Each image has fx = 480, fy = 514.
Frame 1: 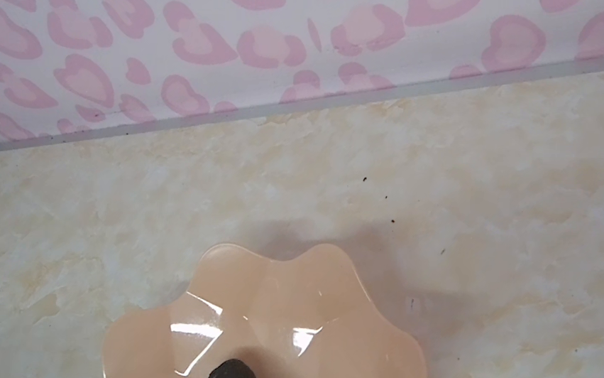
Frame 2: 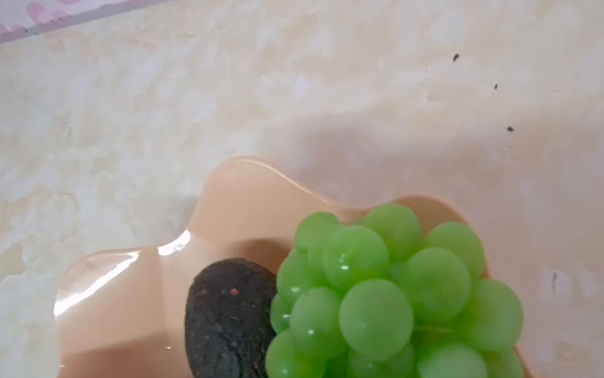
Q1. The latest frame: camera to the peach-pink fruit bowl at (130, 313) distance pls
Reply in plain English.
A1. As far as I can tell, the peach-pink fruit bowl at (130, 313) is 232 mm from the camera.

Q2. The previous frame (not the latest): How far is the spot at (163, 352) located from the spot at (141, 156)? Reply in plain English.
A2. Measured point to point, the spot at (163, 352) and the spot at (141, 156) are 280 mm apart.

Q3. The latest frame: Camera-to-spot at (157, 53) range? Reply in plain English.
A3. The spot at (157, 53) sits 401 mm from the camera.

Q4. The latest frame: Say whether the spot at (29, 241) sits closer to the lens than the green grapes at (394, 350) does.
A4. nope

